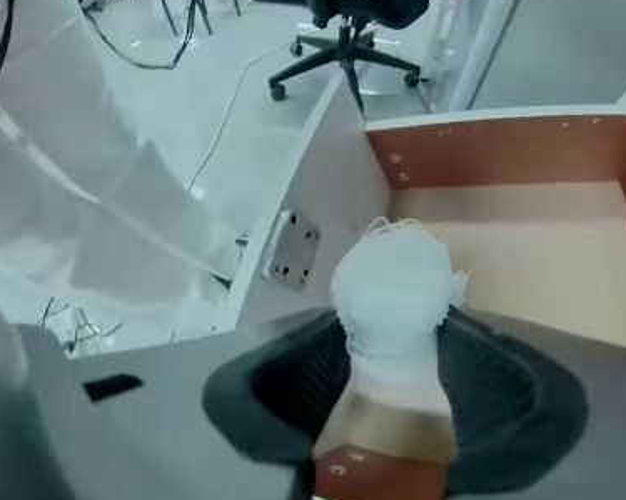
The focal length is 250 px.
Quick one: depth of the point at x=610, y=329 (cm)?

Roughly 12.2 centimetres.

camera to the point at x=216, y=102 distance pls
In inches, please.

Maybe 39.5 inches.

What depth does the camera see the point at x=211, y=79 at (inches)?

The depth is 42.7 inches.

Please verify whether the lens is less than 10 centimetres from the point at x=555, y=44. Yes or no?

no

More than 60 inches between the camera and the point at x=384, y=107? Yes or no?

no

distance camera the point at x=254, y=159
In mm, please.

The depth is 852 millimetres.

